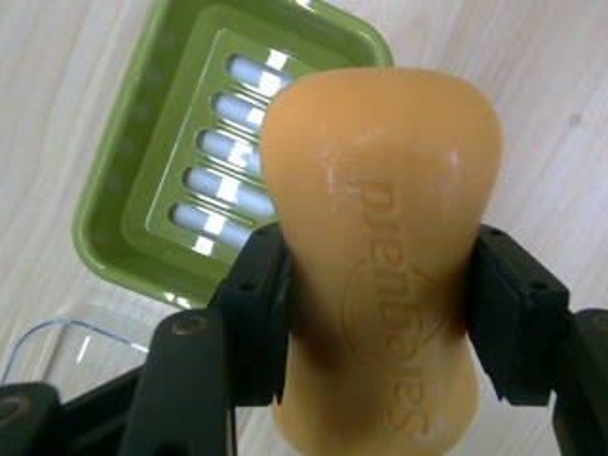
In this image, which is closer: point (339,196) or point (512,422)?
point (339,196)
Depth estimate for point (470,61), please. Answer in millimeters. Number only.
186
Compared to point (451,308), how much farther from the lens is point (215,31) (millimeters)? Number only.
94
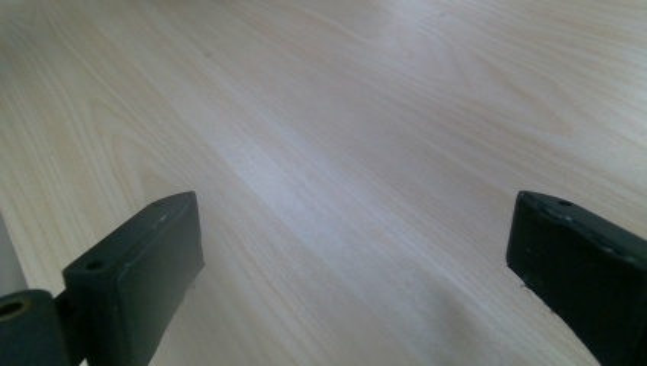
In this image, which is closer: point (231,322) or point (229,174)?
point (231,322)
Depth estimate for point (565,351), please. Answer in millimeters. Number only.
120
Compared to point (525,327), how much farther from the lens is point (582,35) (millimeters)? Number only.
70
